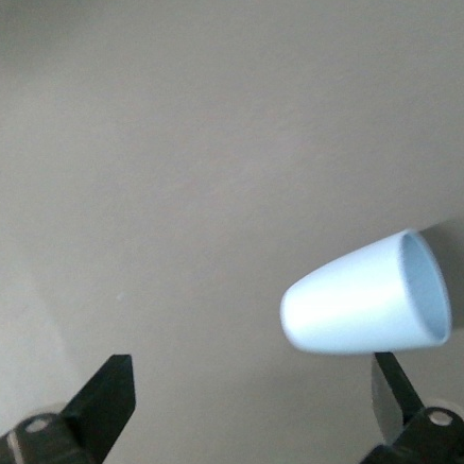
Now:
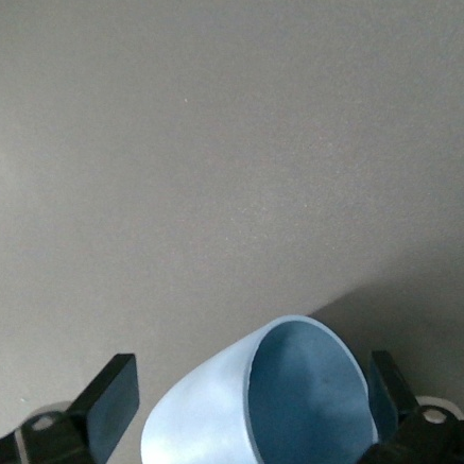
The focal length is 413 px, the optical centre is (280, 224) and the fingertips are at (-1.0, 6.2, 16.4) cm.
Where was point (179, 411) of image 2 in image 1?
[330, 281]
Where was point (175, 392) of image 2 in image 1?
[317, 274]
